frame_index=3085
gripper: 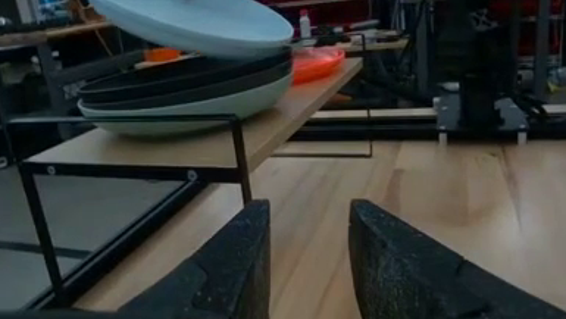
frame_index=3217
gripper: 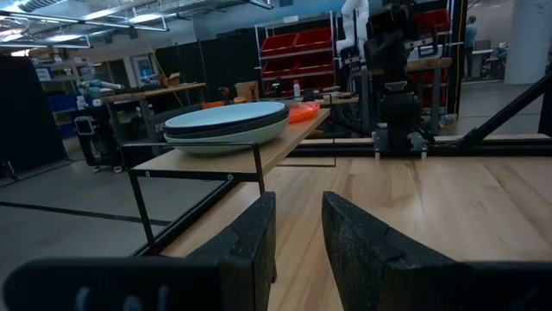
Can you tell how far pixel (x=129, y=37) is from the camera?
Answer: 494.0 cm
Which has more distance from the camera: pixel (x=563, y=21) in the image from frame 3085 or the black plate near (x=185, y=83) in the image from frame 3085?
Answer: pixel (x=563, y=21) in the image from frame 3085
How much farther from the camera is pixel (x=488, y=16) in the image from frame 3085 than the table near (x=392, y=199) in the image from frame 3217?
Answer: 15.8 cm
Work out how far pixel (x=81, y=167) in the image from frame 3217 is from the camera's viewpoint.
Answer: 437.6 cm
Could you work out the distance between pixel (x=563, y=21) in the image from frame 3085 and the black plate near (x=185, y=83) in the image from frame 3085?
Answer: 375.8 cm
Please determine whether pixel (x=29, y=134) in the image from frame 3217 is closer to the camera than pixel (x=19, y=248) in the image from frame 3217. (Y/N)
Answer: N
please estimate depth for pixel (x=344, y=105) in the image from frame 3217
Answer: 325.7 cm
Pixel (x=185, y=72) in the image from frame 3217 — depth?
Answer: 431.9 cm
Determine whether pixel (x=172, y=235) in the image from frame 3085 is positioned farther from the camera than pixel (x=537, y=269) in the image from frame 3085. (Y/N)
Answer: Y
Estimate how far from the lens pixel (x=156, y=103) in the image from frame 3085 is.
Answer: 34.7 cm
